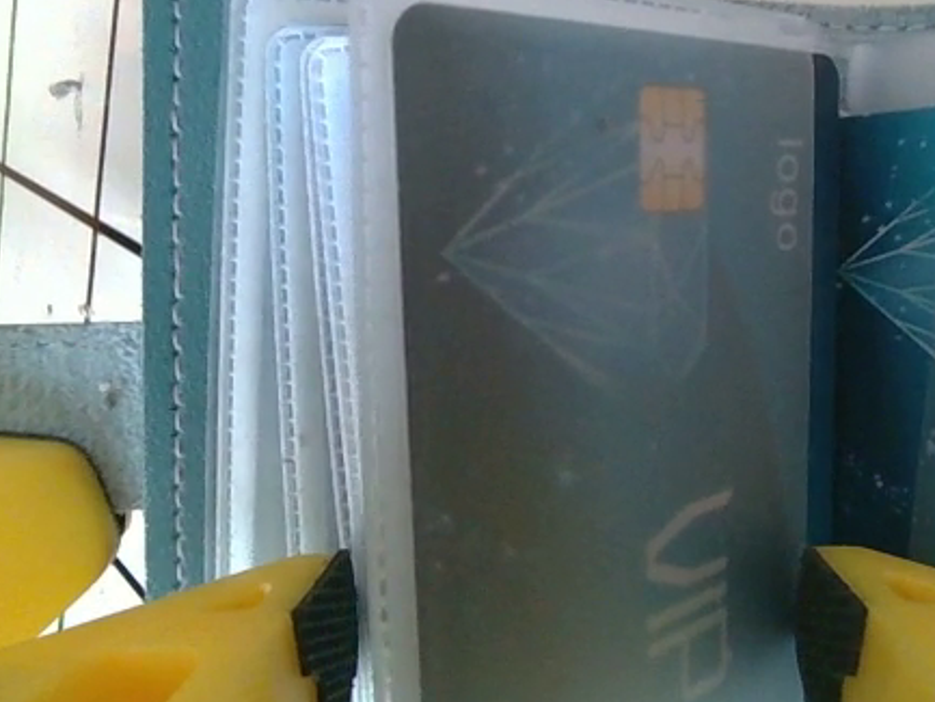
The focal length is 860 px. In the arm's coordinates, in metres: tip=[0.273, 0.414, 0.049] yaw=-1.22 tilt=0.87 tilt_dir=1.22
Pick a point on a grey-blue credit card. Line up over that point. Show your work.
Grey-blue credit card: pixel (601, 381)
Where the gripper would land: (575, 596)
Offset right in the image ~ 0.014 m
Offset up in the image ~ 0.025 m
Image right, in the arm's axes = (cos(yaw), sin(yaw)) = (cos(-1.22), sin(-1.22)) = (0.344, -0.939)
Image up, in the arm's axes = (-sin(yaw), cos(yaw)) = (0.939, 0.344)
Move = offset right * image right + offset up * image up = 0.014 * (0.344, -0.939) + 0.025 * (0.939, 0.344) = (0.028, -0.005) m
New position = tip + move = (0.273, 0.414) + (0.028, -0.005) = (0.301, 0.409) m
Distance to move = sqrt(0.028**2 + (-0.005)**2) = 0.028 m
Already lined up (within 0.02 m)? 0.028 >= 0.02, so no
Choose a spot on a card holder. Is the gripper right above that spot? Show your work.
Card holder: pixel (191, 251)
Where the gripper would land: (575, 596)
Offset right in the image ~ -0.021 m
Offset up in the image ~ 0.038 m
Image right, in the arm's axes = (cos(yaw), sin(yaw)) = (cos(-1.22), sin(-1.22)) = (0.344, -0.939)
Image up, in the arm's axes = (-sin(yaw), cos(yaw)) = (0.939, 0.344)
Move = offset right * image right + offset up * image up = -0.021 * (0.344, -0.939) + 0.038 * (0.939, 0.344) = (0.028, 0.033) m
New position = tip + move = (0.273, 0.414) + (0.028, 0.033) = (0.301, 0.447) m
Distance to move = sqrt(0.028**2 + 0.033**2) = 0.043 m
Lined up (within 0.02 m)? 0.043 >= 0.02, so no
